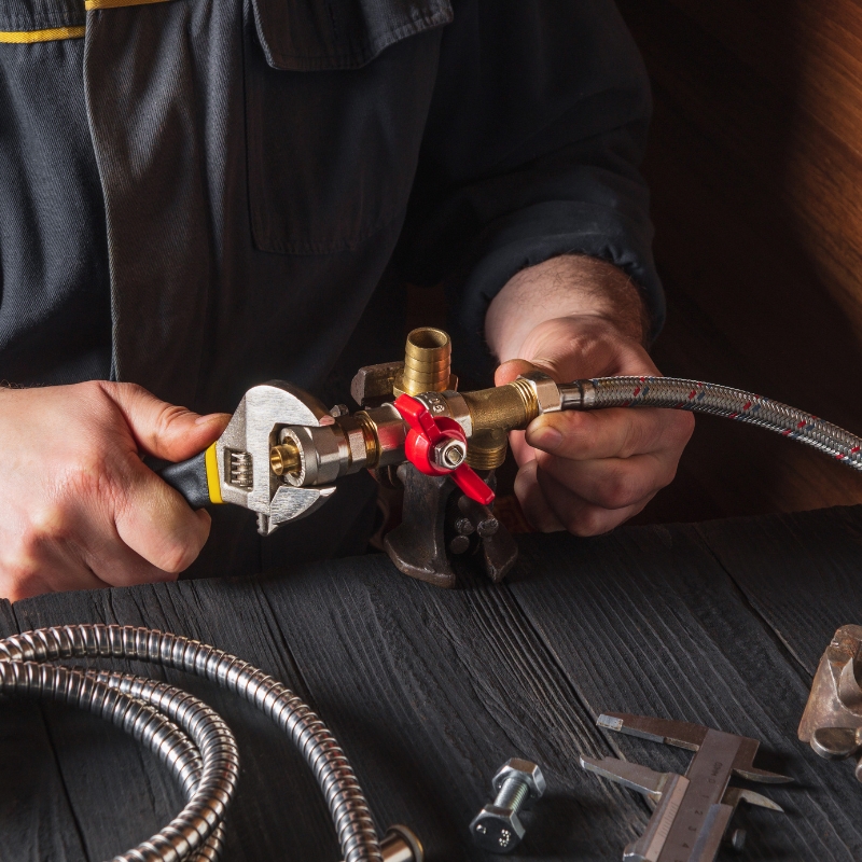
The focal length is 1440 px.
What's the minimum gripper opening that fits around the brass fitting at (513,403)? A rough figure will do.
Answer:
0.02 m
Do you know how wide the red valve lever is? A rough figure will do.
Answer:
0.03 m
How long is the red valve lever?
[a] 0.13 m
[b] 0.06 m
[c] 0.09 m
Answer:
b
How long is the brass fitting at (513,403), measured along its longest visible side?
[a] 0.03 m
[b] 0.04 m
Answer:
b
